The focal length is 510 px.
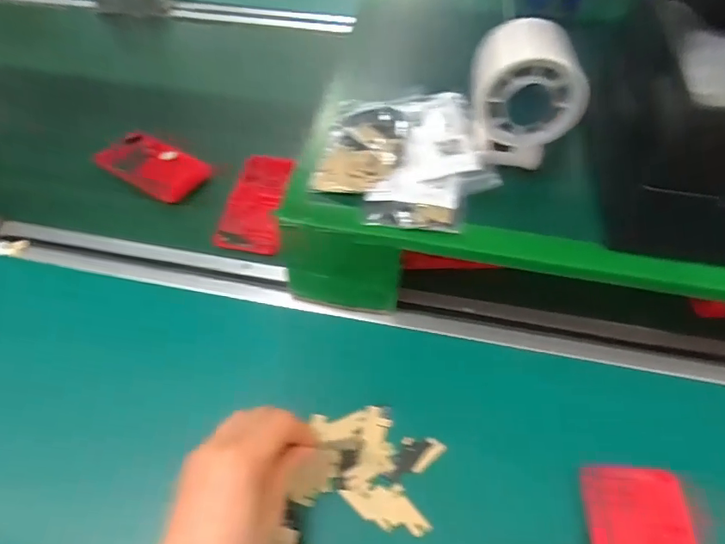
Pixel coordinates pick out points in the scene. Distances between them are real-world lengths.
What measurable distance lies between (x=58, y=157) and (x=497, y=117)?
0.46m

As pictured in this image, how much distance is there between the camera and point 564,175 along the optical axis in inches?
15.90

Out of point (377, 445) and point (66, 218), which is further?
point (66, 218)

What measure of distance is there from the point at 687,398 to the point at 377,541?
47.6cm

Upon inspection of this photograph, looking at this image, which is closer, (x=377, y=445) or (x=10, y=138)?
(x=377, y=445)

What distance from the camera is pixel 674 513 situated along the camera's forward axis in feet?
1.10

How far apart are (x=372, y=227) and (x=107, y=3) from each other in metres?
0.61

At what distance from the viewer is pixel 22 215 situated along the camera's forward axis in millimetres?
476

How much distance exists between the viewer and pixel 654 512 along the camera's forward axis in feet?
1.10

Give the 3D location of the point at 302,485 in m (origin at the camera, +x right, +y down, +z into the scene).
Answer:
(-0.042, 0.147, 0.348)

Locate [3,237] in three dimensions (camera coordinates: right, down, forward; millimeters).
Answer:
(-337, -33, 457)

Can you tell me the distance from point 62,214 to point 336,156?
11.98 inches

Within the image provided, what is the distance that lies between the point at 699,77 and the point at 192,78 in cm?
52.7

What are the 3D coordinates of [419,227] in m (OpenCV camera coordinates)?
(0.038, -0.030, 0.341)

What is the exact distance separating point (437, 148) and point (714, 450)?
561 millimetres

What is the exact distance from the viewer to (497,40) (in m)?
0.35

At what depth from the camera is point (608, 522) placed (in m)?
0.33

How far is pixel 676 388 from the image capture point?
67.2cm

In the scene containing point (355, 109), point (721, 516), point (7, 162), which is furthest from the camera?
point (721, 516)

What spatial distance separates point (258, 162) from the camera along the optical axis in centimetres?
52.0

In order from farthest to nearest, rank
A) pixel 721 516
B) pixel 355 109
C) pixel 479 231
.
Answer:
pixel 721 516, pixel 355 109, pixel 479 231

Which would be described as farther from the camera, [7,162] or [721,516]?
[721,516]

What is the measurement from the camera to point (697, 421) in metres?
0.66
